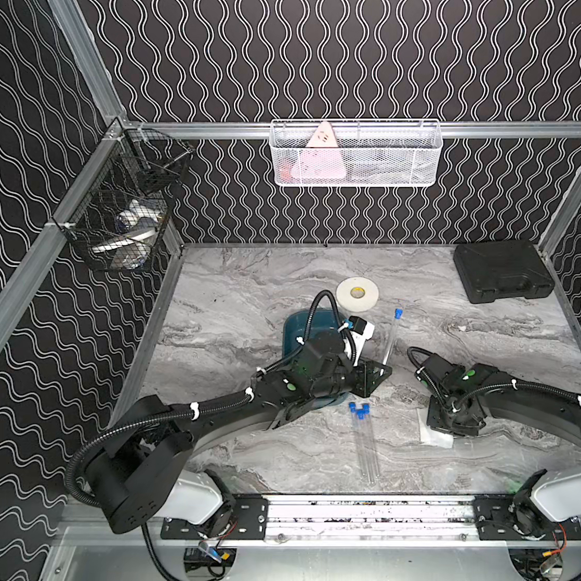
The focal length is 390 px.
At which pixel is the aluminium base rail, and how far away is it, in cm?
(287, 520), 76.8 cm
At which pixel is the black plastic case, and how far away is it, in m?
(491, 270), 1.098 m
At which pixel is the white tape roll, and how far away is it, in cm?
(357, 294), 110.9 cm
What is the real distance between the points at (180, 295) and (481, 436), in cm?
86.9
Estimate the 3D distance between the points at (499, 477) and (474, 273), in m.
0.528
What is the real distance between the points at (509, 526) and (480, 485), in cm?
8.3
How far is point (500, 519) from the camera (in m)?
0.755
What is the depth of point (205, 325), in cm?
105.3
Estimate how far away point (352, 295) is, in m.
1.102
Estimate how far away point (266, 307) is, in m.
1.088
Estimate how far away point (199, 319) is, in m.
1.066
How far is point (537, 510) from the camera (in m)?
0.645
